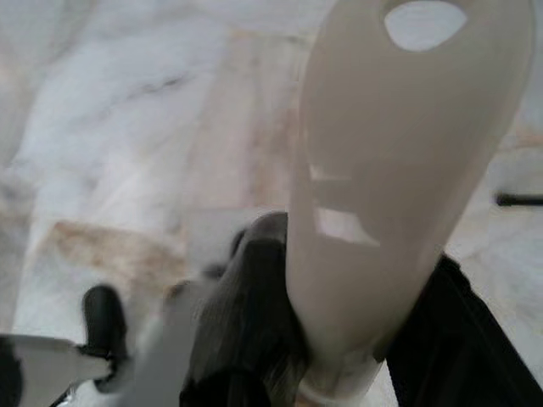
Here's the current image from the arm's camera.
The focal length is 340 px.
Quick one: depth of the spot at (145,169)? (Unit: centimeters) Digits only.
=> 66.2
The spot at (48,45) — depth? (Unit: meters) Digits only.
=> 0.662
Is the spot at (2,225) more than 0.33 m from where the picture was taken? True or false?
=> True.
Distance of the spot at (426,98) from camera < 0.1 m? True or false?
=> True.
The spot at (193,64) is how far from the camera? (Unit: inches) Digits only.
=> 25.9
